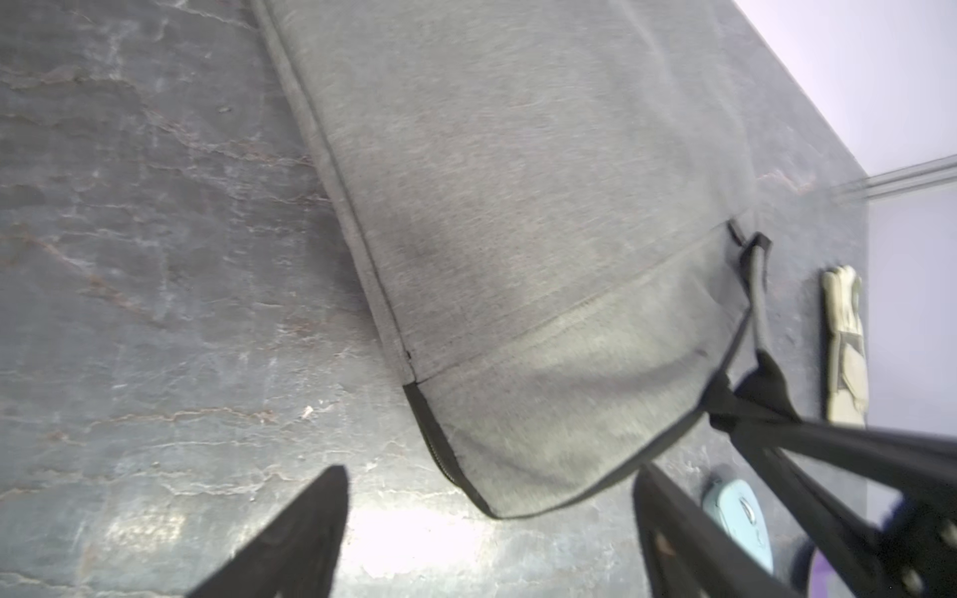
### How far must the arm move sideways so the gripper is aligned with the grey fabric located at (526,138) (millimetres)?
Something like 24 millimetres right.

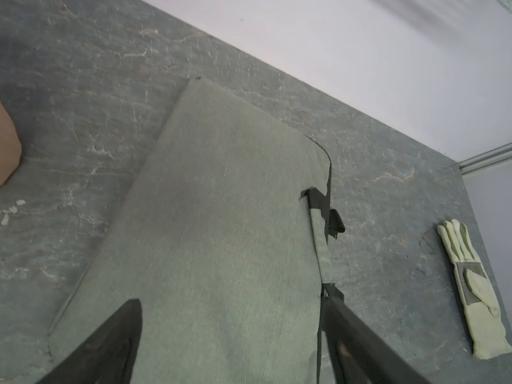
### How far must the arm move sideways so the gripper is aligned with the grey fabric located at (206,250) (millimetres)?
Something like 22 millimetres left.

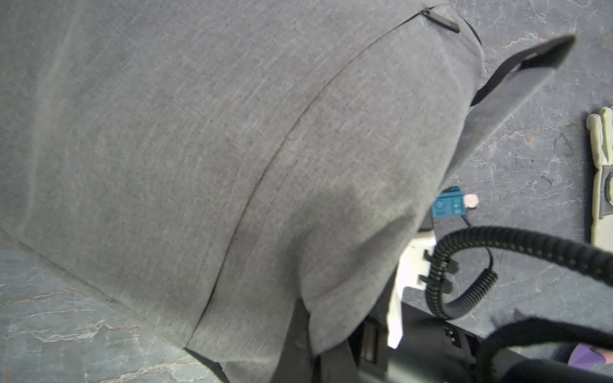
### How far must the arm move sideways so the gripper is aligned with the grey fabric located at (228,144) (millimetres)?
Something like 36 millimetres left.

